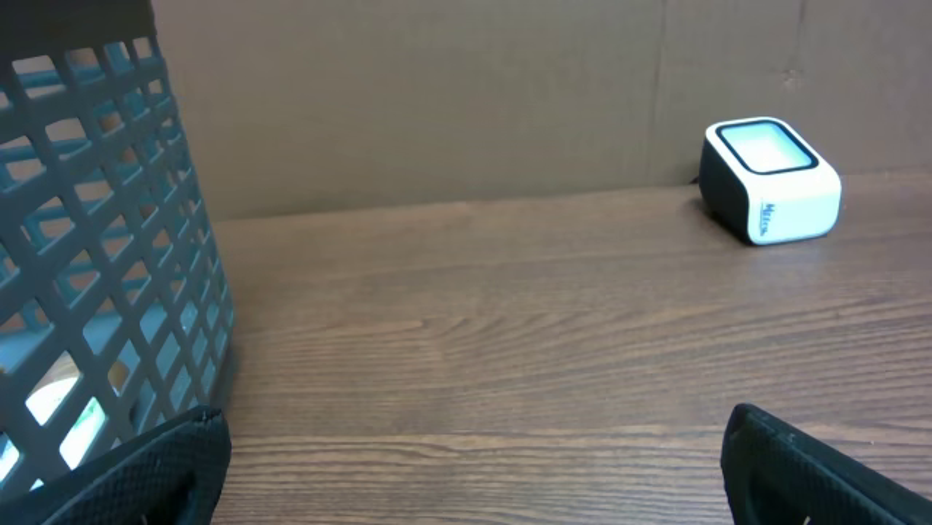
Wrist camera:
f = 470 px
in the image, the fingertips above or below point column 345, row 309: below
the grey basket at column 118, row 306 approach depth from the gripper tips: 4.3 in
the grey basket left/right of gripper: left
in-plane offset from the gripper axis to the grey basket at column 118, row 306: left by 6.2 in, down by 1.5 in
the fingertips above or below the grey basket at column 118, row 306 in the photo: below
